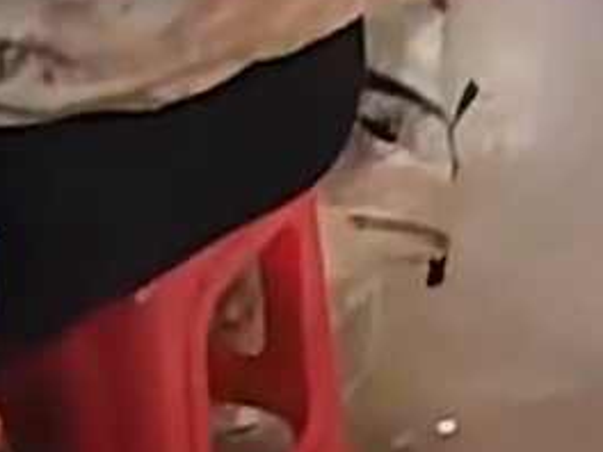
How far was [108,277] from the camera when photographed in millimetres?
1165

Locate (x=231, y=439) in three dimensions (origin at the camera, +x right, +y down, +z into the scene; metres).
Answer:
(-0.067, 0.206, 1.736)

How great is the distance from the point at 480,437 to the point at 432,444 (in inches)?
1.98

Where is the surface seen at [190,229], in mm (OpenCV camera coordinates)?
(-73, 2, 1192)

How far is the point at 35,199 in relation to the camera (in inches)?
43.48

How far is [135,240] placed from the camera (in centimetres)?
116.3

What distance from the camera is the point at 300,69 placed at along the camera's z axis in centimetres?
117.8

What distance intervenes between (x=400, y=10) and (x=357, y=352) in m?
0.39

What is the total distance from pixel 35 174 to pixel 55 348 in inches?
5.30

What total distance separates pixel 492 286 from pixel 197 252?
0.69 meters

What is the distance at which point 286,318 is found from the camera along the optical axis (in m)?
1.60

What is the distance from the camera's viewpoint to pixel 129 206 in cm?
113.8

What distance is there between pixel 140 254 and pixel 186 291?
60mm

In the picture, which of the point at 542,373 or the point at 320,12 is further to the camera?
the point at 542,373

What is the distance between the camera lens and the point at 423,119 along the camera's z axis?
183.1 cm

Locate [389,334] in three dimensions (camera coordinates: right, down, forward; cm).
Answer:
(8.7, 10.8, 179.9)

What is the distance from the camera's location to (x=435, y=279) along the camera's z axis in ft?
6.01

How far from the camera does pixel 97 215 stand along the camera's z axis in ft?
3.70

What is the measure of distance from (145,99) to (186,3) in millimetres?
64
